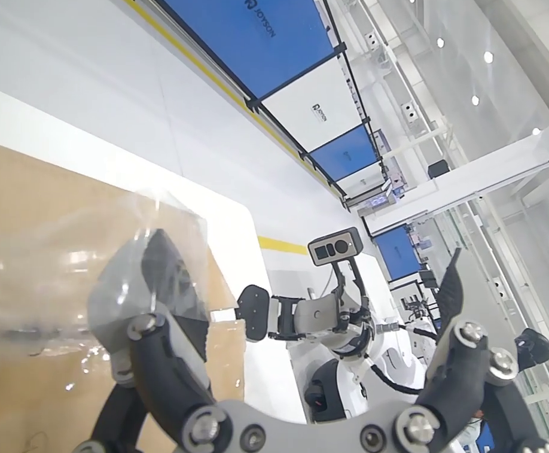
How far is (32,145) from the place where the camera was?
0.381 metres

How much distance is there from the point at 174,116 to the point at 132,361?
199.7 centimetres

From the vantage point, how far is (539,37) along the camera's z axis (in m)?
3.347

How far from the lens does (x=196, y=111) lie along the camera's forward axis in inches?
83.34

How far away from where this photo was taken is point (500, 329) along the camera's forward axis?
0.248ft

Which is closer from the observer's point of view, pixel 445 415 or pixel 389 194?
pixel 445 415

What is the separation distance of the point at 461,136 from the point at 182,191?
6377mm

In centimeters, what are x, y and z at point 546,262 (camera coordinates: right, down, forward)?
(526.7, 68.9, 474.9)

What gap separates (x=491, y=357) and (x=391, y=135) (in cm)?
632.2

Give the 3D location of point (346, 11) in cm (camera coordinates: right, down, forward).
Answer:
(129.3, -394.2, 511.5)

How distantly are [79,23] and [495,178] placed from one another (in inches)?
215.86

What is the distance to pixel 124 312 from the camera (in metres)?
0.085

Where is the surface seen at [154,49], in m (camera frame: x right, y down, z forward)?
(-0.766, -1.127, 1.928)

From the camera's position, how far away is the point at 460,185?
4.748 meters

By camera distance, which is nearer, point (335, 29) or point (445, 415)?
point (445, 415)

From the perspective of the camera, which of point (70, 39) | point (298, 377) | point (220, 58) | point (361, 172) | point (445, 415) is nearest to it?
point (445, 415)

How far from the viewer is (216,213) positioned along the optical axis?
2.211 feet

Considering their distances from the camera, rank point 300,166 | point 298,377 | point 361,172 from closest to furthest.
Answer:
point 298,377, point 300,166, point 361,172

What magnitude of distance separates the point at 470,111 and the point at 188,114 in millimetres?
5748

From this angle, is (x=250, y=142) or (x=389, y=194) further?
(x=389, y=194)

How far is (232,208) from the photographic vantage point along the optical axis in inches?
29.50

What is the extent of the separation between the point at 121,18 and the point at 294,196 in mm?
2128

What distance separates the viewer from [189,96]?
83.06 inches
